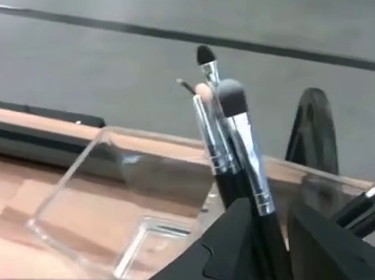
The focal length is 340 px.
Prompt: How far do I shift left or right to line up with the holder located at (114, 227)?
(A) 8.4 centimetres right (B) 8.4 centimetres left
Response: (B)

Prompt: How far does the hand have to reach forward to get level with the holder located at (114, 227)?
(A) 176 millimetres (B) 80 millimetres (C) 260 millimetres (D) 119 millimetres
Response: (B)

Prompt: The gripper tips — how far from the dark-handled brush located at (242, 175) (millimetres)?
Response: 18 millimetres

